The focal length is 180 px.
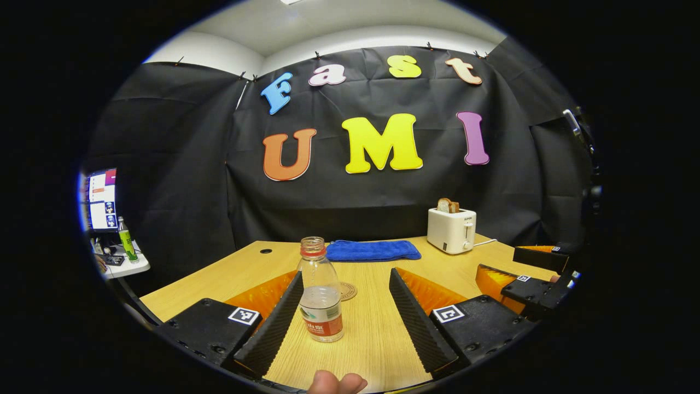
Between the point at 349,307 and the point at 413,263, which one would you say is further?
the point at 413,263

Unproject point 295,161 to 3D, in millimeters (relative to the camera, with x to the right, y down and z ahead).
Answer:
(-243, -194, 738)

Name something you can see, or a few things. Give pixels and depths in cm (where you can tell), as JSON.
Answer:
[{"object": "blue cloth", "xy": [373, 249], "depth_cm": 56.0}, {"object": "water bottle", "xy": [320, 293]}, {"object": "round coaster", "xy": [347, 290], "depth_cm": 34.9}, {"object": "white toaster", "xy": [451, 229], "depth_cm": 45.8}, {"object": "bench", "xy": [371, 328], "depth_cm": 21.5}]

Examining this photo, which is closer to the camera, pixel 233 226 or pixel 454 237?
pixel 454 237

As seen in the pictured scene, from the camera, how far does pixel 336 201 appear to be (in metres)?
0.696

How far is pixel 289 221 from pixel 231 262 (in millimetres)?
337

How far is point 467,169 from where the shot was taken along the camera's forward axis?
0.599 meters

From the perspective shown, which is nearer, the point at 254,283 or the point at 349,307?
the point at 349,307

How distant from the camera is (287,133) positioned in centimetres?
76.4

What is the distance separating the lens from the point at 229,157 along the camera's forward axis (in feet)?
2.500

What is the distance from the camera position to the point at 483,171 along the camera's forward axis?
57.9 cm

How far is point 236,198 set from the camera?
768mm

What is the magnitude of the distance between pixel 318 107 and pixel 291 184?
0.461 meters

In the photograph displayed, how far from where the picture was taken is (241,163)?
2.495ft

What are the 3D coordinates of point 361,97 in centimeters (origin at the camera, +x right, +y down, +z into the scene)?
(5.7, -55.4, 70.1)

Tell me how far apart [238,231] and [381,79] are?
3.862 feet

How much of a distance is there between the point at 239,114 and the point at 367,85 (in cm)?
79.9

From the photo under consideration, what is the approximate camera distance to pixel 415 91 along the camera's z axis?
644 millimetres
